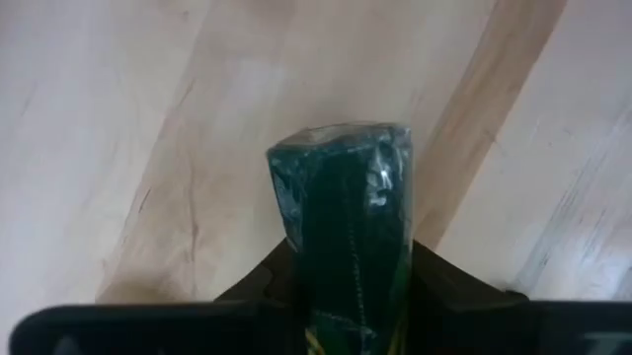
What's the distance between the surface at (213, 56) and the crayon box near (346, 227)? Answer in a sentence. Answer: The 3D distance between the surface at (213, 56) and the crayon box near (346, 227) comes to 9.4 centimeters.
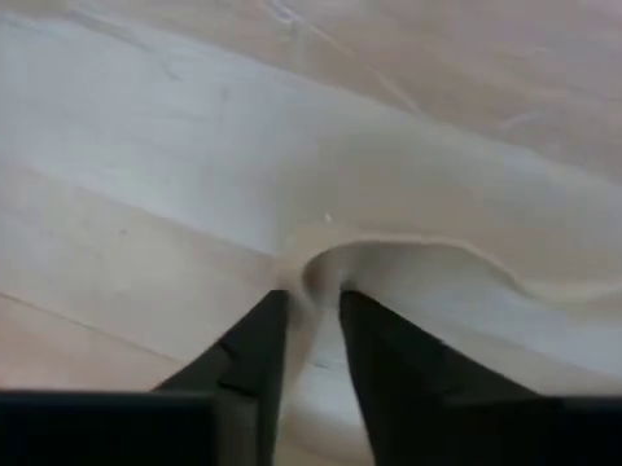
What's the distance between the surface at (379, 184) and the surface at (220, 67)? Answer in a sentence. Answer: The 3D distance between the surface at (379, 184) and the surface at (220, 67) comes to 4.5 centimeters.
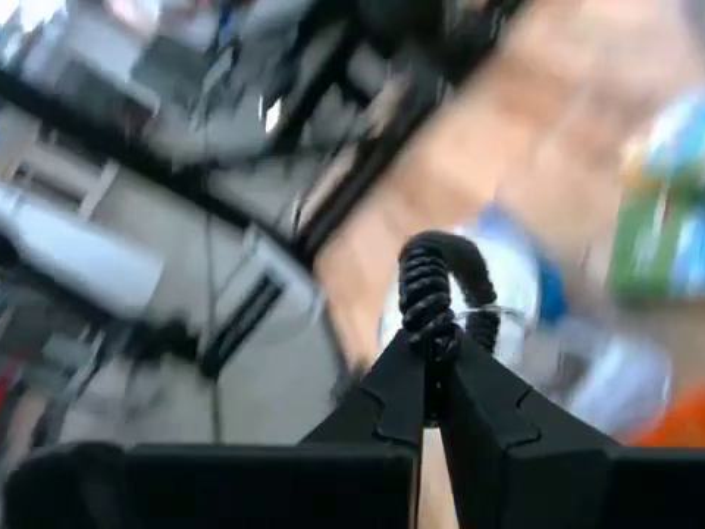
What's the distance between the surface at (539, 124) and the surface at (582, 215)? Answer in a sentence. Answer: The 3D distance between the surface at (539, 124) and the surface at (582, 215) comes to 14.0 centimeters.
